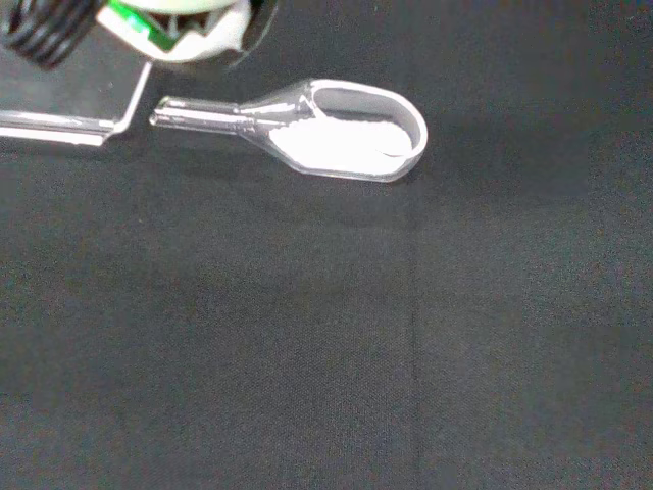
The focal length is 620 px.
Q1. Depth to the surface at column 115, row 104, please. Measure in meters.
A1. roughly 0.285 m

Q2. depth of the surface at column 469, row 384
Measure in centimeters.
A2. roughly 22.2 cm

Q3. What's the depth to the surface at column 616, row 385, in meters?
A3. roughly 0.225 m

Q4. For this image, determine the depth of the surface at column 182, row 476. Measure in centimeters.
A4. roughly 20.3 cm

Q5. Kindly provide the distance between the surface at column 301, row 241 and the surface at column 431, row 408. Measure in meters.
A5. roughly 0.082 m

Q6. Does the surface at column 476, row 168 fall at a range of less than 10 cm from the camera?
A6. no

